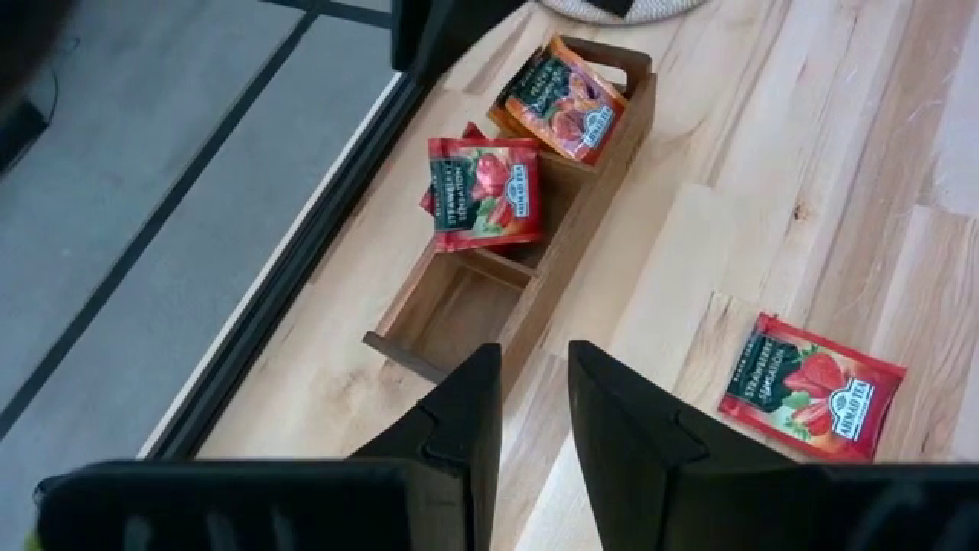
For moving the orange sachet at (563, 104) to the red sachet at (485, 193), state the direction in the image: up or down. Answer: down
Does the orange sachet at (563, 104) have to shift right to be in line with the gripper, which stays put? Answer: no
gripper left or right of the red sachet at (485, 193)? Answer: right
